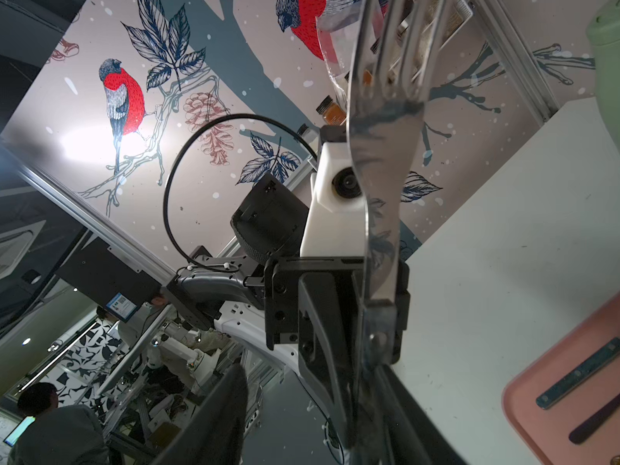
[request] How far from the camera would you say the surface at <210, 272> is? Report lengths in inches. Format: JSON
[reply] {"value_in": 13.4}
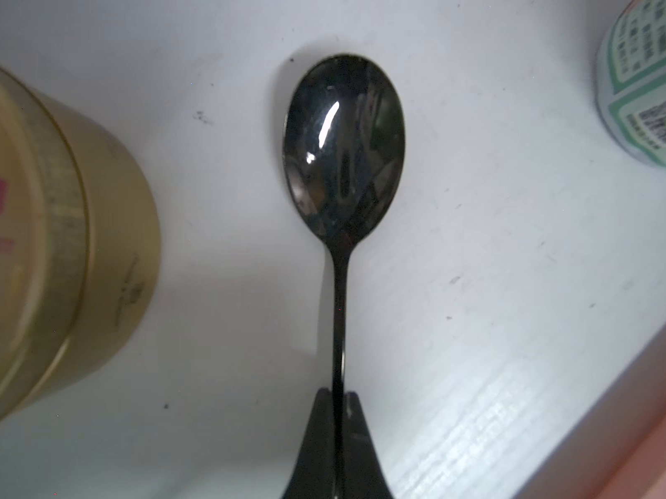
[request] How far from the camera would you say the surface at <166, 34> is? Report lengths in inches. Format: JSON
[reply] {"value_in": 3.9}
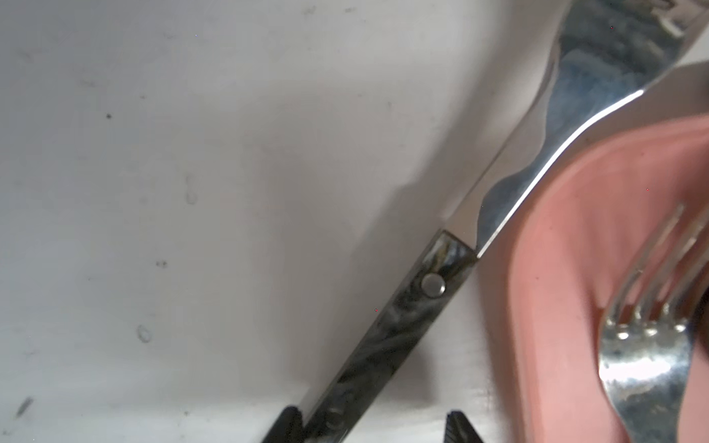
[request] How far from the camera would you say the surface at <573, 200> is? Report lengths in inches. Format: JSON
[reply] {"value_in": 3.2}
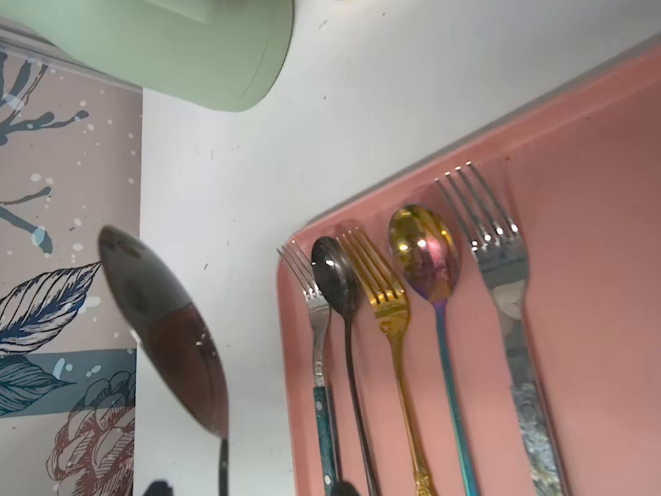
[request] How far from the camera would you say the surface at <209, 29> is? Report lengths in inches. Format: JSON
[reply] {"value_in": 13.3}
